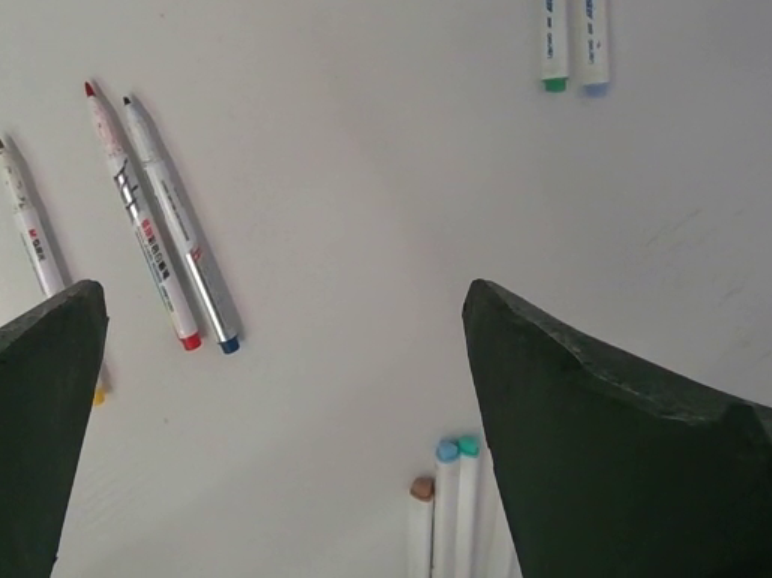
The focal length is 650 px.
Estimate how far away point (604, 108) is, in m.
0.341
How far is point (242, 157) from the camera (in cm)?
31.3
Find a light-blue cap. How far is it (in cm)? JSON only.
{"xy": [448, 451], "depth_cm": 34.7}
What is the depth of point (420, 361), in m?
0.344
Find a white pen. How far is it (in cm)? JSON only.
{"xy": [197, 259], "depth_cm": 30.9}
